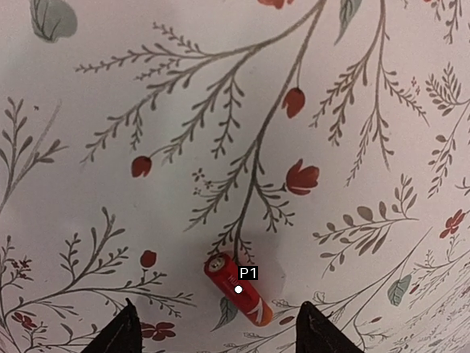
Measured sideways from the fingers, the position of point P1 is 0.007 meters right.
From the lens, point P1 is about 0.091 meters away.
